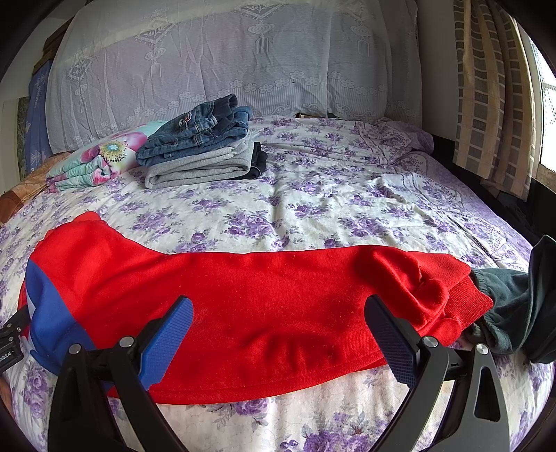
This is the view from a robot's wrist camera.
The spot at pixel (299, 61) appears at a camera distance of 0.561 m.
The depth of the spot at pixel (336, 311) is 0.143 m.
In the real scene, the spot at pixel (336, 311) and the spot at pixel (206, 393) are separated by 0.102 m, point to point.
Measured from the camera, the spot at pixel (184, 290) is 0.162 m away.
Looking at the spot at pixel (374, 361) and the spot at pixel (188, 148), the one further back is the spot at pixel (188, 148).
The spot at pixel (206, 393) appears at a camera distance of 0.090 m.
